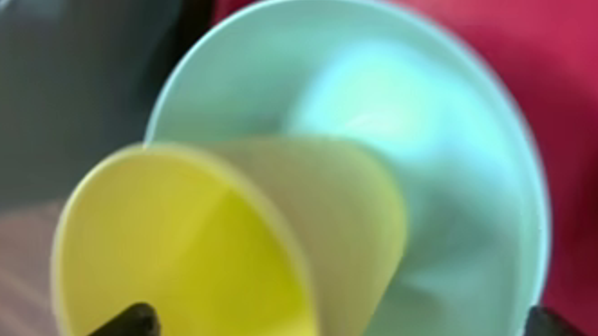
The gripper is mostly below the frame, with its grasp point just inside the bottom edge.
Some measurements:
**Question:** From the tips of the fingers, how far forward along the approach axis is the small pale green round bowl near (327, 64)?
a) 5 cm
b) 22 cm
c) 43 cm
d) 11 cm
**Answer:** d

